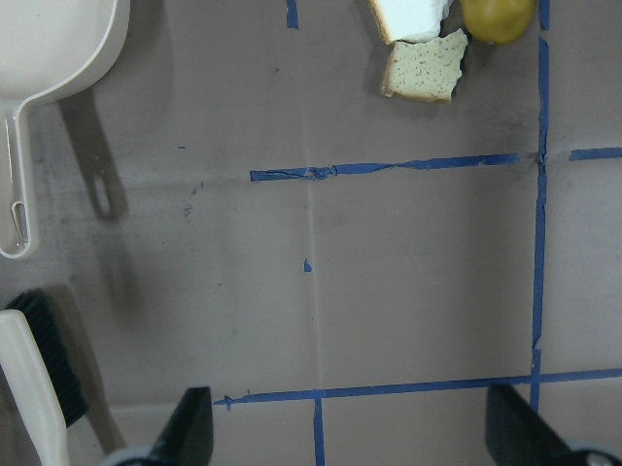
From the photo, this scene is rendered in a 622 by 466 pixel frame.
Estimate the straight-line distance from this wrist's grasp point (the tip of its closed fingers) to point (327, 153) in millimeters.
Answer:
317

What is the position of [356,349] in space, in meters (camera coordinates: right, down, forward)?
(0.046, 0.125, 0.483)

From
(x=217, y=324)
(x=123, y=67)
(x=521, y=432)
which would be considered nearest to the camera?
(x=521, y=432)

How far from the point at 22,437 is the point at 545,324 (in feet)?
1.92

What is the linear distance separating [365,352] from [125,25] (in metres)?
0.40

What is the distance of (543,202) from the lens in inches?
18.00

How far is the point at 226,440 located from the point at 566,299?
397 millimetres

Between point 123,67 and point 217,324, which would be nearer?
point 123,67

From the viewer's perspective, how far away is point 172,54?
43.0 centimetres

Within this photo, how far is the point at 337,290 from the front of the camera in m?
0.47

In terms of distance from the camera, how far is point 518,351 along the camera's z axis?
19.11 inches

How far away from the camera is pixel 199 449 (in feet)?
0.43

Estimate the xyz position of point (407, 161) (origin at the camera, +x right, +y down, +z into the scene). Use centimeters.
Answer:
(9.4, -7.1, 44.9)

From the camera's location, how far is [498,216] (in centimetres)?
45.9

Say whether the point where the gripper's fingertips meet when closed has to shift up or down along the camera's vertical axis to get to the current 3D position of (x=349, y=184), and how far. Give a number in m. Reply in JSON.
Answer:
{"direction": "up", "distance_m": 0.106}

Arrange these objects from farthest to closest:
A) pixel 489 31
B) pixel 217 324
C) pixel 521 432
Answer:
pixel 217 324 > pixel 489 31 > pixel 521 432

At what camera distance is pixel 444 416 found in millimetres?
498

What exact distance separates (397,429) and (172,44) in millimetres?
463

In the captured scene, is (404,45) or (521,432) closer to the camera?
(521,432)

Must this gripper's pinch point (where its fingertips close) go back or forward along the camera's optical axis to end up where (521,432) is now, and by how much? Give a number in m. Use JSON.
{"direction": "back", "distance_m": 0.040}

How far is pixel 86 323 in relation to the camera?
0.48 m

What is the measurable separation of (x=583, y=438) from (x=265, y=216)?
0.43 meters

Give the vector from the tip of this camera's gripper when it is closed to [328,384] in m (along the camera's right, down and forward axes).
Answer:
(0.004, 0.107, 0.330)

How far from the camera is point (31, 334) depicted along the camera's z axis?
1.411 feet

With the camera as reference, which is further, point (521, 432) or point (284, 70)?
point (284, 70)

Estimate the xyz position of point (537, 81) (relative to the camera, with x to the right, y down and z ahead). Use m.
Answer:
(0.218, -0.147, 0.437)

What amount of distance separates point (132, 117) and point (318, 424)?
0.38 metres
